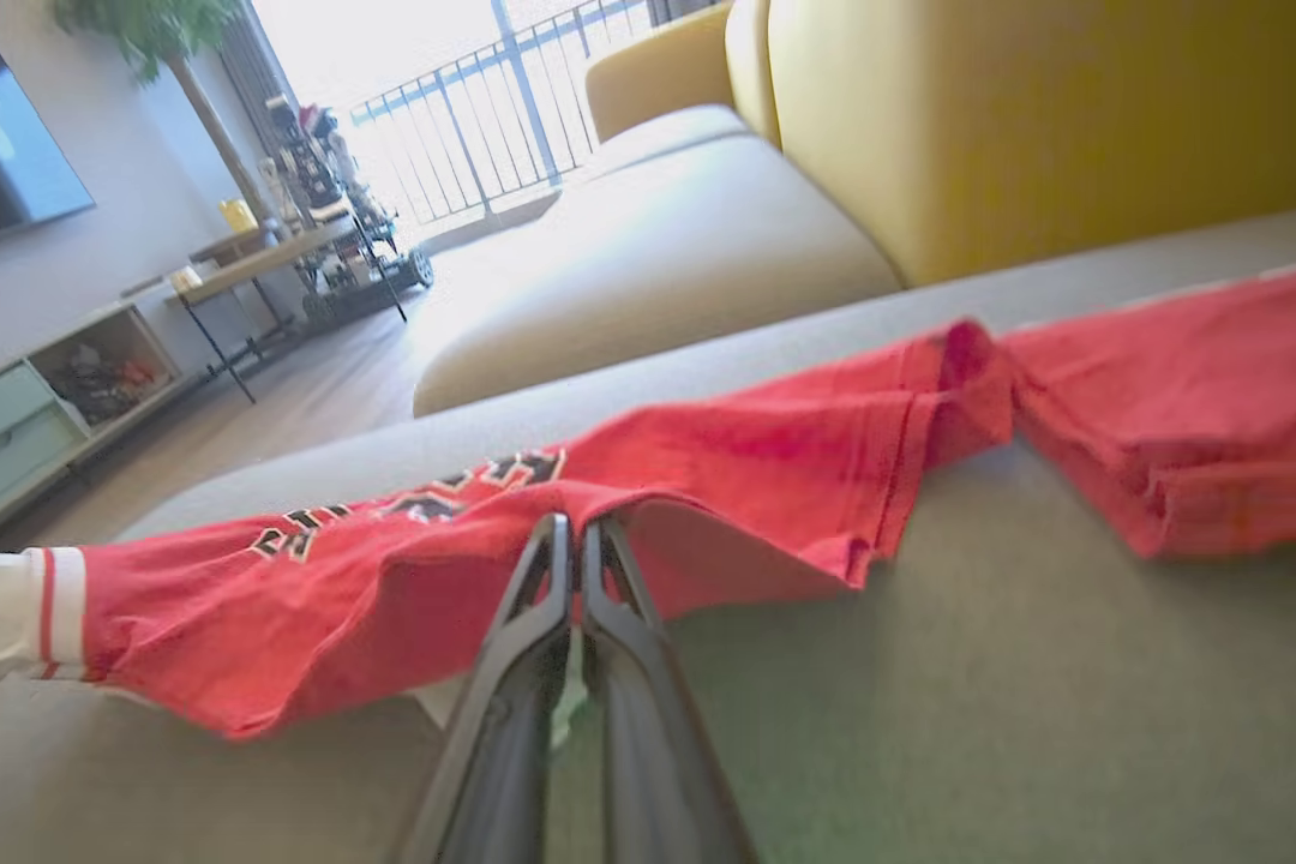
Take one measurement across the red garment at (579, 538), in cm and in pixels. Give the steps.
Actual size ≈ 37.4 cm
Edge pixels: (86, 662), (1009, 431)
Size in the image = √((1009 - 86)² + (662 - 431)²) = 951 px
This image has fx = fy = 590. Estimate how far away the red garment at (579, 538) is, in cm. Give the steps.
Depth = focal length × actual size / size in the image = 590 × 37.4 / 951 = 23.2 cm
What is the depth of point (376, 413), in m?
1.765
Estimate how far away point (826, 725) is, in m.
0.171
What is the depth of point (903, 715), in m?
0.165
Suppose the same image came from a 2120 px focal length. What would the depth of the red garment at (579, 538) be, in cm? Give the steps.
Depth = focal length × actual size / size in the image = 2120 × 37.4 / 951 = 83.4 cm
